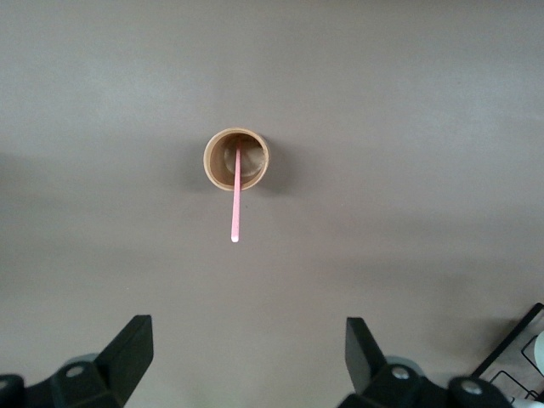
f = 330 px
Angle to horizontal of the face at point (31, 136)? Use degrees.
Approx. 0°.
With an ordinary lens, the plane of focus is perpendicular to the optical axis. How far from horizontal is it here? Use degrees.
Approx. 11°.
